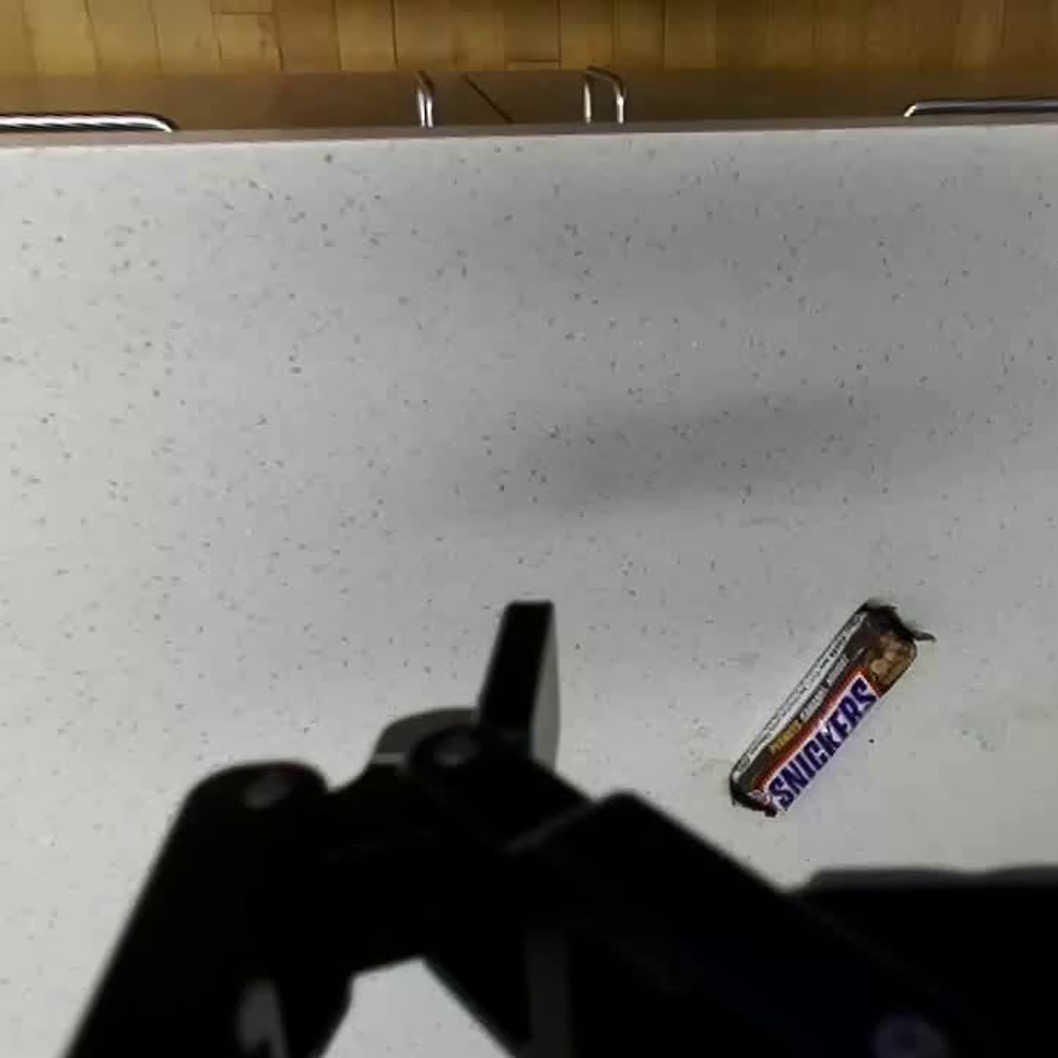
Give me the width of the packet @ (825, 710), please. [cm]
3.3 cm.
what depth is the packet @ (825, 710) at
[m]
0.496 m.
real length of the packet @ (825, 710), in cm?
12.0 cm.
